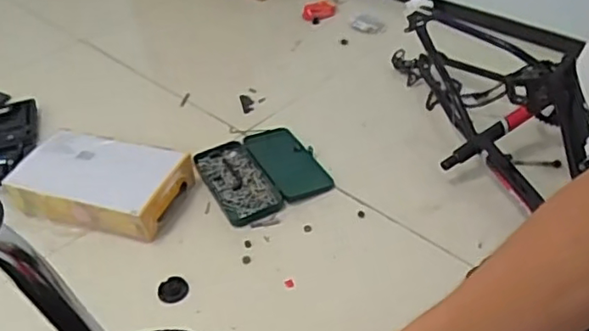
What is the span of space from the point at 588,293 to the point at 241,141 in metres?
1.125

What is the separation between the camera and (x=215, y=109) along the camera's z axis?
4.937 feet

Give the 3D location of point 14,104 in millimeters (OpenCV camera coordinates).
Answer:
(-726, -157, 1552)

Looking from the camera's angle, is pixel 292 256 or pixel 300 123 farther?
pixel 300 123

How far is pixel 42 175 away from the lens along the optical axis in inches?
50.08

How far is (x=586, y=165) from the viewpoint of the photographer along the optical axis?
1108 millimetres

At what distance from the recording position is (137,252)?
1.169 meters

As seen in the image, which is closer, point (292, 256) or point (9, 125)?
point (292, 256)

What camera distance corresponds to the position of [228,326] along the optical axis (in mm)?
1037

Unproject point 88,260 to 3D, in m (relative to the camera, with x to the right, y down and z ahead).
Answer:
(-0.387, 0.178, 1.127)

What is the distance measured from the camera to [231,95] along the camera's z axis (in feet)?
5.146

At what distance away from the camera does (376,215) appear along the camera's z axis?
121.0 cm

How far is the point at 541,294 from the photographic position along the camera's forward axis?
0.337m

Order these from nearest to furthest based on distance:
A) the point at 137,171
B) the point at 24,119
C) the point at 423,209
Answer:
1. the point at 423,209
2. the point at 137,171
3. the point at 24,119

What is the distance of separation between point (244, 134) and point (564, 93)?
0.717 meters

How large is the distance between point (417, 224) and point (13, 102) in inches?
42.62

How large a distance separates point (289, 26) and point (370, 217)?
2.811 feet

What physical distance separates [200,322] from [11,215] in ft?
1.596

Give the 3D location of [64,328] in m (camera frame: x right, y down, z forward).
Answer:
(-0.184, 0.130, 0.478)

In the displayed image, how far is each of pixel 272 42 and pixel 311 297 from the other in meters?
0.914

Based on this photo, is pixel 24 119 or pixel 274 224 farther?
pixel 24 119

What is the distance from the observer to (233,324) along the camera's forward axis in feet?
3.419

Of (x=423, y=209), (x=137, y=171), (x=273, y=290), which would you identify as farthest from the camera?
(x=137, y=171)
